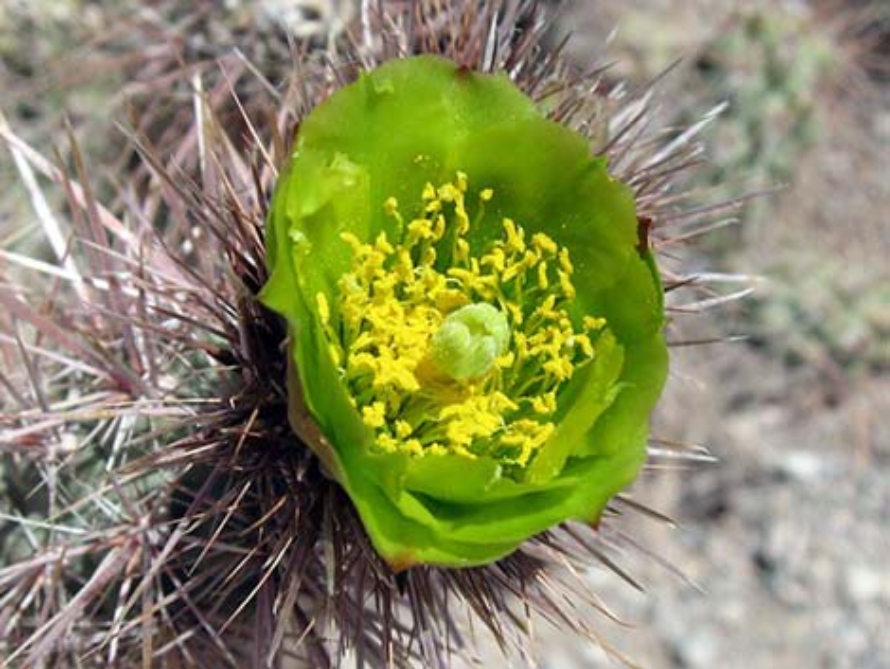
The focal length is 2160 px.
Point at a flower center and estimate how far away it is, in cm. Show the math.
Location: (457, 332)
Edges: (385, 203), (533, 457)
Apparent size = √((533 - 385)² + (457 - 203)²) = 294 px
True size ≈ 2.7 cm
Depth = focal length · true size / apparent size = 2160 · 2.7 / 294 = 19.8 cm
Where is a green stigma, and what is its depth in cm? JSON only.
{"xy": [470, 342], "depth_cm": 19.0}
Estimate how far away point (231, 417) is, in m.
0.194
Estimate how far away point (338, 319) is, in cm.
19.4
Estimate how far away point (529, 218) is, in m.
0.200
